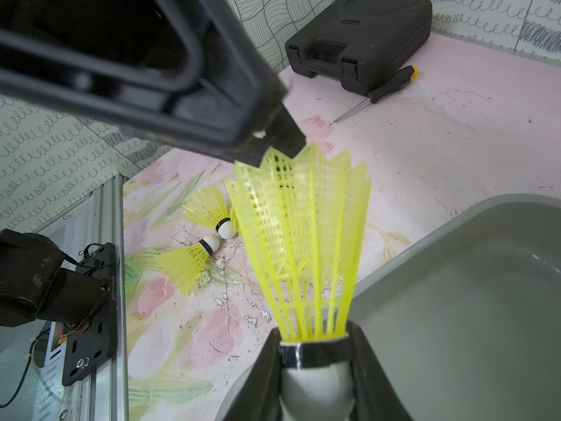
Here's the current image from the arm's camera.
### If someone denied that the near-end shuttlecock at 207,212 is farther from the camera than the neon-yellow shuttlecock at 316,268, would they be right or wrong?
wrong

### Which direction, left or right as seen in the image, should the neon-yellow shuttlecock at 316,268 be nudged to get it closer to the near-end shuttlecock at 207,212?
left

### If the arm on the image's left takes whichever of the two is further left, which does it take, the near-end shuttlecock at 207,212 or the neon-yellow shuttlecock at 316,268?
the near-end shuttlecock

